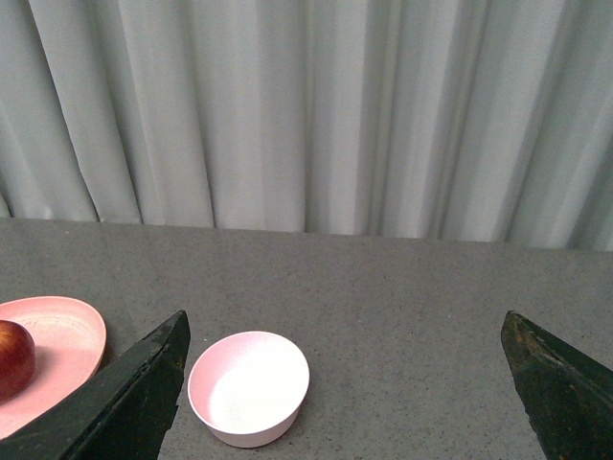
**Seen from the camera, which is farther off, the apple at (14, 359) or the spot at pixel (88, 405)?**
the apple at (14, 359)

